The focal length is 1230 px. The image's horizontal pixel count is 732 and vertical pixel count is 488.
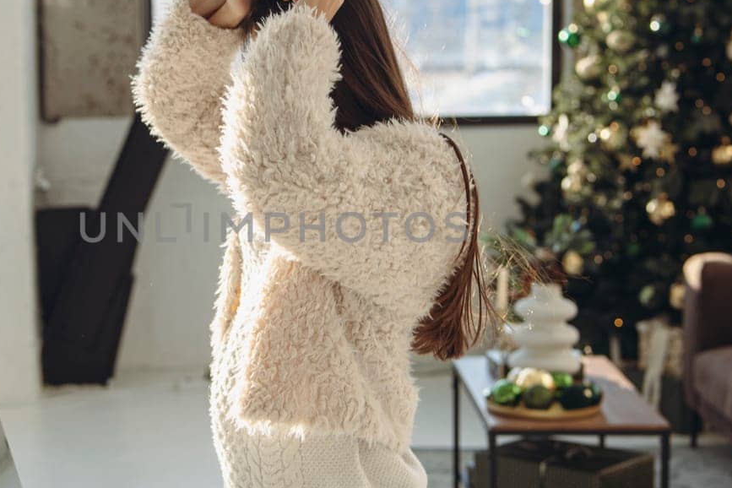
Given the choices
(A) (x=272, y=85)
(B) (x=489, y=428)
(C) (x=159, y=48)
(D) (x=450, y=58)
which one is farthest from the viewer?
(D) (x=450, y=58)

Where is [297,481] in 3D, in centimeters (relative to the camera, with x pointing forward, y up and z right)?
(141, -27, -8)

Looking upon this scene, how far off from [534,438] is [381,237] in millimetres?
2039

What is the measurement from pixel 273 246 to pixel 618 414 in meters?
1.77

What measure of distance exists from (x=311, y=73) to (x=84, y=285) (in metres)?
3.78

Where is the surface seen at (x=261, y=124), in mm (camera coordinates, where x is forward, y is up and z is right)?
(1316, 129, -113)

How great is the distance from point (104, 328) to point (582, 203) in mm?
1963

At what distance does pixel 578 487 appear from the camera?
2.89 metres

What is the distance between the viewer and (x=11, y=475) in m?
1.62

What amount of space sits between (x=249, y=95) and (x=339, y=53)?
15 cm

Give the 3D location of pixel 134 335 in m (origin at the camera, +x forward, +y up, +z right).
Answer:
(5.25, -0.40, -1.00)

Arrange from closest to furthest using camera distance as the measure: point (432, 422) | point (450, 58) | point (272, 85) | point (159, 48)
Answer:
1. point (272, 85)
2. point (159, 48)
3. point (432, 422)
4. point (450, 58)

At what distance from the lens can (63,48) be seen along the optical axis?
201 inches

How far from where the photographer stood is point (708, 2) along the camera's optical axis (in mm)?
4425

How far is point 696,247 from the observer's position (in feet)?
14.6

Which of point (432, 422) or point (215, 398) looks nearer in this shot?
point (215, 398)

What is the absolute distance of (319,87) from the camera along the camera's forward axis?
1.33m

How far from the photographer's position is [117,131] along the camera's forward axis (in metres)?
5.16

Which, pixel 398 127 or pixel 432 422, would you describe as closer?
pixel 398 127

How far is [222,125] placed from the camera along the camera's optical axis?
5.34ft

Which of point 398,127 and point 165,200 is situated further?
point 165,200

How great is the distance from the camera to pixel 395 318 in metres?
1.44

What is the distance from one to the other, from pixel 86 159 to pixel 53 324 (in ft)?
2.40
